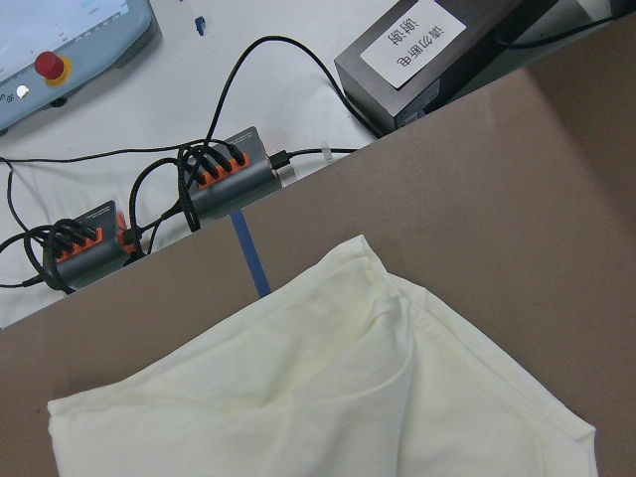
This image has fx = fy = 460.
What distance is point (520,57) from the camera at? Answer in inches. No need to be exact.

Approximately 18 in

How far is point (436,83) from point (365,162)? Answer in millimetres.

Approximately 111 mm

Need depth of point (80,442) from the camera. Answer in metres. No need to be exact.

Approximately 0.31 m

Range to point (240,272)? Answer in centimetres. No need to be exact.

Approximately 36 cm

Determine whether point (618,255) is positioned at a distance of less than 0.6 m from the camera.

Yep

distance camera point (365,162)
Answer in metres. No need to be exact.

Approximately 0.35 m

